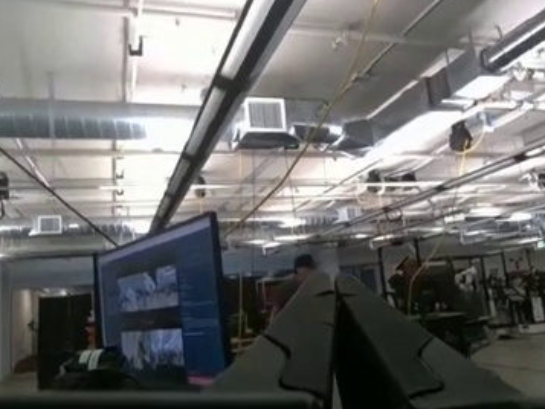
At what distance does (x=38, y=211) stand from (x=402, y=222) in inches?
156.41

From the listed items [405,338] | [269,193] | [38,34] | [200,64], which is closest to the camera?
[405,338]

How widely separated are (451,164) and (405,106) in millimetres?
1805

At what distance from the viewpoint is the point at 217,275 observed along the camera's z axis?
1.114 m

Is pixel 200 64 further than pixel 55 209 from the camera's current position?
No

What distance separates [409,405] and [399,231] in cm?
558.9

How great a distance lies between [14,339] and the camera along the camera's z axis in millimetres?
5145

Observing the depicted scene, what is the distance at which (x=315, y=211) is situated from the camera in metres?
5.399

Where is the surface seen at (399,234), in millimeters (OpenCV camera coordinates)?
(1413, 332, 5461)

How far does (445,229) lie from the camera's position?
18.075 ft

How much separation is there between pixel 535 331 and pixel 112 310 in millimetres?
5101

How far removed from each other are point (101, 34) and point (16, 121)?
32.50 inches

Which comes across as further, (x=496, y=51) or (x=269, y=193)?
(x=269, y=193)

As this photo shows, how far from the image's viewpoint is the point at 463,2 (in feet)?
9.685

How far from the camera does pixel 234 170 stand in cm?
520.5

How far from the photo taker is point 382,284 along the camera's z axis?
17.481 ft

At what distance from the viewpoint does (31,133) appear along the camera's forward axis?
330.0cm

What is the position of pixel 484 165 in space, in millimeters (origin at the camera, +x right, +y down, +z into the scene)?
(2296, -420, 5273)

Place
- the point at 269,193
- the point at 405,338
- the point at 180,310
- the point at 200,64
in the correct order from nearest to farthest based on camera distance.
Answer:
the point at 405,338, the point at 180,310, the point at 200,64, the point at 269,193

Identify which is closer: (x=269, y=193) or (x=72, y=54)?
(x=72, y=54)

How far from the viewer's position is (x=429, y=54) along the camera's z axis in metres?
3.508

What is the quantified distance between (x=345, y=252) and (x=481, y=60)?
8.931ft

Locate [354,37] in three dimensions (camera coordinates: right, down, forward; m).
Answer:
(0.540, -1.090, 3.218)
